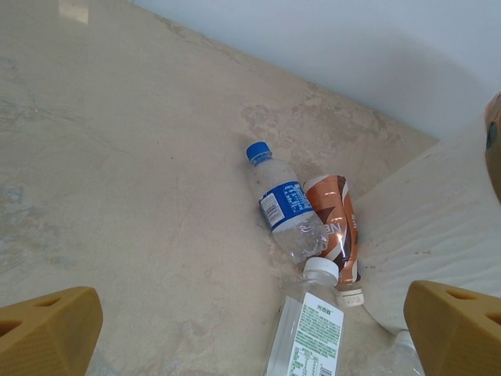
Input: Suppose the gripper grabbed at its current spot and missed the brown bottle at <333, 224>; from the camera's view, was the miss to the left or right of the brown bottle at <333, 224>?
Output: Left
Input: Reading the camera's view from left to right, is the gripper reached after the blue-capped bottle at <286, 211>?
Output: No
